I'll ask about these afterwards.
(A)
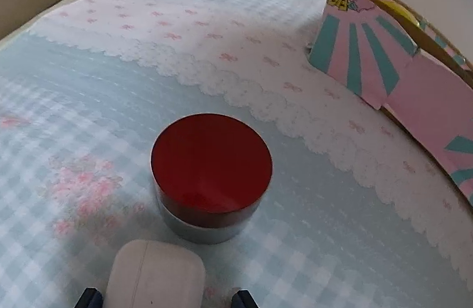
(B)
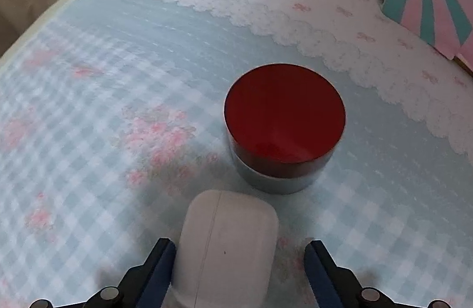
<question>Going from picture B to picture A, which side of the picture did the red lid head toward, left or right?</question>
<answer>left</answer>
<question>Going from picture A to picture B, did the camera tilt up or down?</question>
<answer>down</answer>
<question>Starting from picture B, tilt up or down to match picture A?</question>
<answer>up</answer>
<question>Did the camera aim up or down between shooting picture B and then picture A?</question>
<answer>up</answer>
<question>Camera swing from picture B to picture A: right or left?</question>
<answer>right</answer>
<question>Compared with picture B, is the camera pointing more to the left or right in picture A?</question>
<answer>right</answer>
